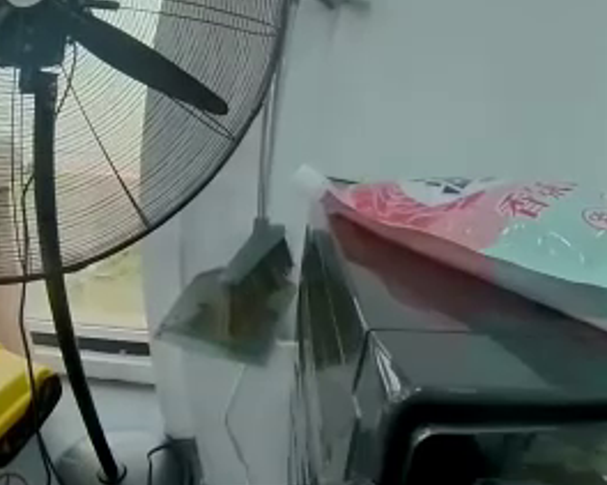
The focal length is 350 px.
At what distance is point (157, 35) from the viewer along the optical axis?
1.991 feet

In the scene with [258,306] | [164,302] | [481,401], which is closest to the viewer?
[481,401]

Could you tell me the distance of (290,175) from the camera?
30.70 inches

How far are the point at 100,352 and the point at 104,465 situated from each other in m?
0.570

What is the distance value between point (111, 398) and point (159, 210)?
0.914 meters

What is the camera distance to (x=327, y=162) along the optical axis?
2.543 feet

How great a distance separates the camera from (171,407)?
3.054 ft

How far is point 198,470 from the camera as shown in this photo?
889 mm

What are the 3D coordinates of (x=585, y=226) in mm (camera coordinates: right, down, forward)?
(136, -14, 137)

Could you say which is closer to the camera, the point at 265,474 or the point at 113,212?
the point at 113,212

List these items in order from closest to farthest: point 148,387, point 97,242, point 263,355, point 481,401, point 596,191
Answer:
point 481,401 → point 596,191 → point 97,242 → point 263,355 → point 148,387

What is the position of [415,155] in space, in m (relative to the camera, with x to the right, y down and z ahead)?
(0.244, -0.207, 0.774)

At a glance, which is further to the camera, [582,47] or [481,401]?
[582,47]

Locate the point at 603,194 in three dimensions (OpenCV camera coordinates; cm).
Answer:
(16.9, -3.7, 15.6)

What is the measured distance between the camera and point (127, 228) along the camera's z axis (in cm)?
56.9

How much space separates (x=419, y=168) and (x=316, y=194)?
587mm

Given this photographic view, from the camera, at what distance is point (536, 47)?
2.269 feet

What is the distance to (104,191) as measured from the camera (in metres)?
0.559

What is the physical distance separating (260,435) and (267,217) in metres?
0.511

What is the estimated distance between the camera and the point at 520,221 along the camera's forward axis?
0.158 meters

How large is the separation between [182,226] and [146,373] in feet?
2.378

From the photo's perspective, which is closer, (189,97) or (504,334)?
(504,334)

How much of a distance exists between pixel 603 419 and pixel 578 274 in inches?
2.61
